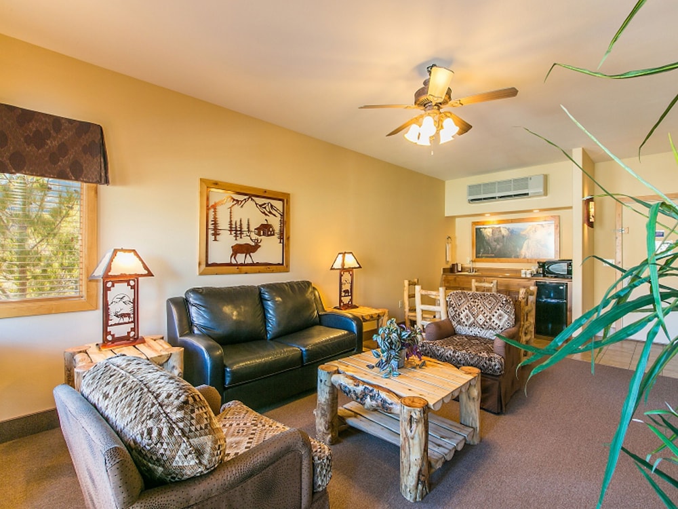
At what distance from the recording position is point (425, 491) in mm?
1921

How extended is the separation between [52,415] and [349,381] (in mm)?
2280

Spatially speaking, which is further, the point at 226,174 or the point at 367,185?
the point at 367,185

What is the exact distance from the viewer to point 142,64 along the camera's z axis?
2.79 m

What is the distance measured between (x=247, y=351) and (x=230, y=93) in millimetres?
2354

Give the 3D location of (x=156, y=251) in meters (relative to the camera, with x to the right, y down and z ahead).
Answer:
(-1.64, -0.03, 3.15)

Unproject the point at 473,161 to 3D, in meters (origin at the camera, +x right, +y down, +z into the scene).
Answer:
(2.05, -1.42, 5.33)

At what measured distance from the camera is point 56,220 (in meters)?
2.66

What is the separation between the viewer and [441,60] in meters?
2.66

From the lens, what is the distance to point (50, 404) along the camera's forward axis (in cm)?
263

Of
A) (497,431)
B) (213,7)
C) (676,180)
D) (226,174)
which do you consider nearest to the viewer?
(213,7)

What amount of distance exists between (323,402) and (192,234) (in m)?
2.03

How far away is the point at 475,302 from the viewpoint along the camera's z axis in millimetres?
3561

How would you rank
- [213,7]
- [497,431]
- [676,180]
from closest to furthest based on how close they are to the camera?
1. [213,7]
2. [497,431]
3. [676,180]

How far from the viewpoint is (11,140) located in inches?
95.2

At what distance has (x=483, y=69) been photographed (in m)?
2.79

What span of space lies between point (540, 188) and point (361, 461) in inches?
192

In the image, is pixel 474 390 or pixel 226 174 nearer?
pixel 474 390

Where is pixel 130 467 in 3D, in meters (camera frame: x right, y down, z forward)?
(-0.64, 0.65, 1.07)

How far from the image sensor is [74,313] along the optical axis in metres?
2.73

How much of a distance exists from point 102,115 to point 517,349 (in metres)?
4.05

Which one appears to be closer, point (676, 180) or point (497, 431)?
point (497, 431)

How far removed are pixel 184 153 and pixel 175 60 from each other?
2.73 ft
